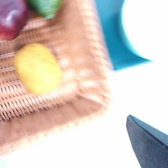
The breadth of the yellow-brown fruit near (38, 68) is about 52mm.
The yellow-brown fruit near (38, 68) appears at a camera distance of 237mm.
